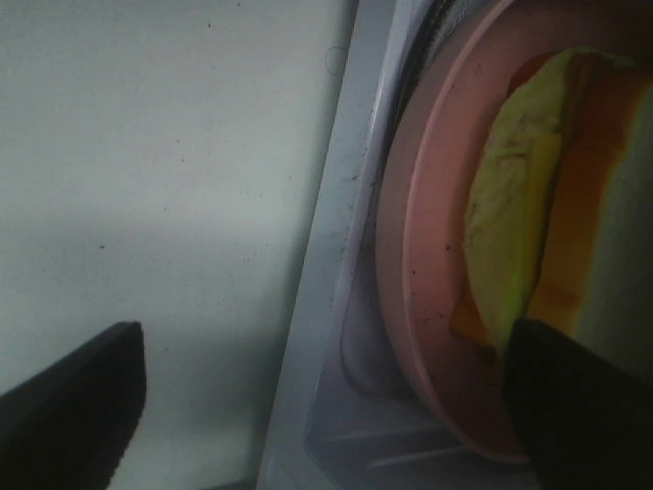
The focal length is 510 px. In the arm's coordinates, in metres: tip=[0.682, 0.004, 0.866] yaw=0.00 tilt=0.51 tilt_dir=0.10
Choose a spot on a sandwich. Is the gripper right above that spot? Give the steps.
Sandwich: at (531, 204)
Spot straight below the gripper: (184, 222)
Offset right in the image ≈ 0.123 m
Offset up in the image ≈ 0.010 m
Image right, in the arm's axes = (cos(yaw), sin(yaw)) = (cos(0.00), sin(0.00)) = (1.000, 0.000)
Image up, in the arm's axes = (-sin(yaw), cos(yaw)) = (0.000, 1.000)
Move = offset right × image right + offset up × image up = 0.123 × (1.000, 0.000) + 0.010 × (0.000, 1.000) = (0.123, 0.010) m
Goal = tip + move = (0.682, 0.004) + (0.123, 0.010) = (0.805, 0.014) m
Length of the move = √(0.123² + 0.010²) = 0.123 m
Lined up (within 0.02 m)? 0.123 ≥ 0.02, so no
